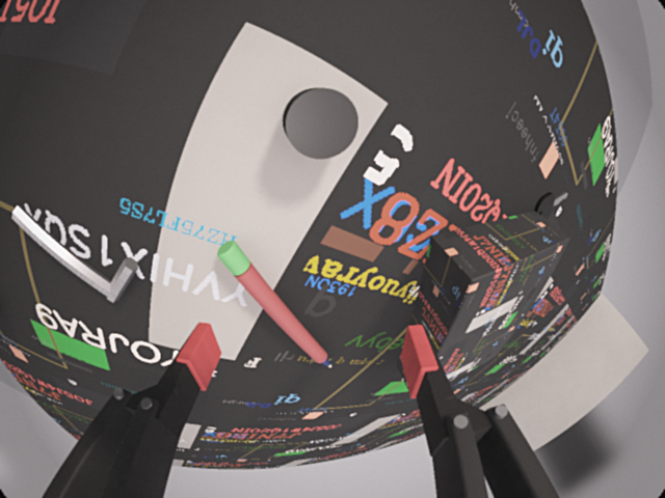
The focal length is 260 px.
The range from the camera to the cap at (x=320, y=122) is 0.075 meters.
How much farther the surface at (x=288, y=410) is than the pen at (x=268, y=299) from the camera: 0.120 meters.
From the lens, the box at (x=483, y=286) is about 0.112 meters away.
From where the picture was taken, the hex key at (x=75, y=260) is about 0.078 meters away.
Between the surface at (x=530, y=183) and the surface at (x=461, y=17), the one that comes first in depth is the surface at (x=461, y=17).
